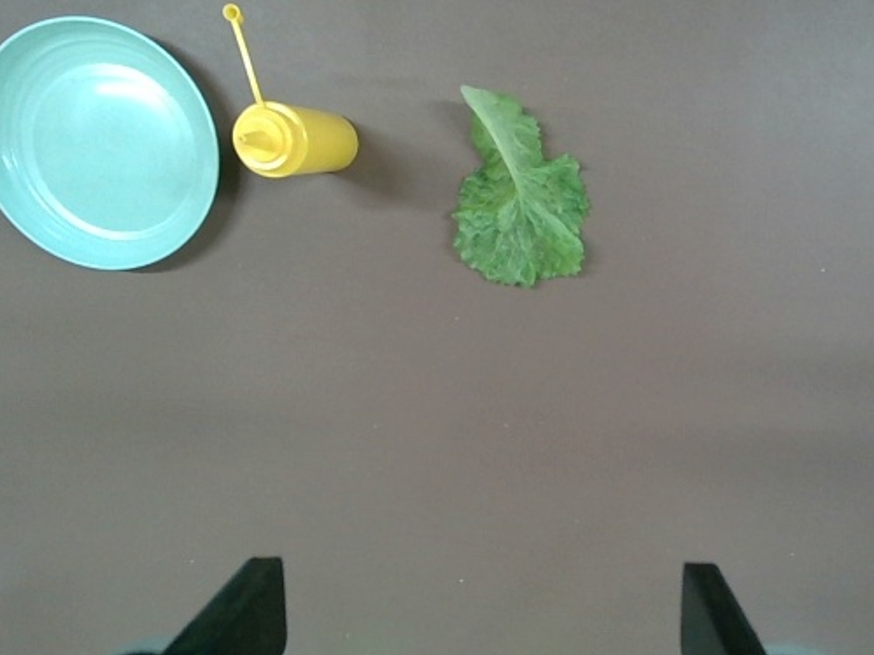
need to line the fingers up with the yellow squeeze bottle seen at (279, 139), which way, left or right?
left
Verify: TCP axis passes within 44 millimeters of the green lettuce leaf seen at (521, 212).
No.
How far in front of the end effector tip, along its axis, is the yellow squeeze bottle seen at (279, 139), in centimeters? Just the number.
27.9
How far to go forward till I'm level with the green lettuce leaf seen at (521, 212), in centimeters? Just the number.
41.5
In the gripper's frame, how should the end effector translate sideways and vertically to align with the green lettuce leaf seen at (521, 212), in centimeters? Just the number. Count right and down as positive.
[0.3, -11.0]
